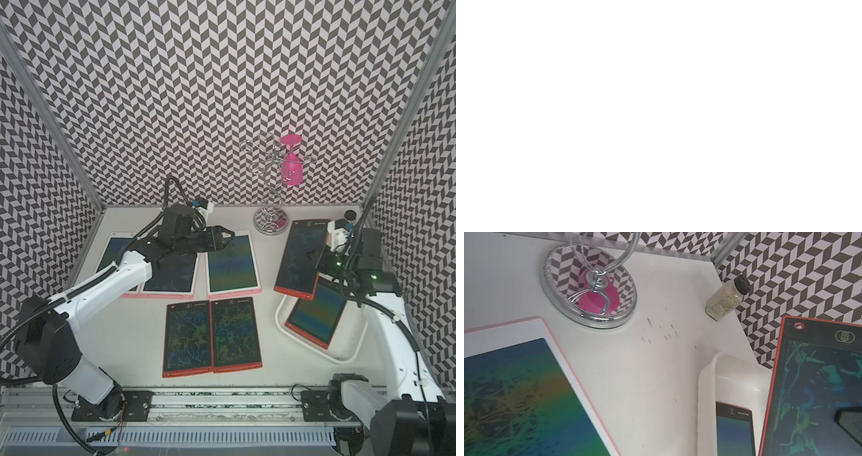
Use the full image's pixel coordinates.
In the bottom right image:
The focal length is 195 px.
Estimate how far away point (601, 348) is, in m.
0.318
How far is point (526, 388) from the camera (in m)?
0.243
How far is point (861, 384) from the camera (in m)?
0.214
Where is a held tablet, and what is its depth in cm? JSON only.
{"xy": [832, 418], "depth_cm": 21.6}
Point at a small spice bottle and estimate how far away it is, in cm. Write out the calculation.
Location: (725, 300)
Endpoints: (718, 288), (737, 306)
Apparent span = sqrt((737 - 718)^2 + (306 - 288)^2) = 26 px
True span: about 6.1 cm
Depth = focal length * true span / apparent span = 195 * 6.1 / 26 = 45.8 cm
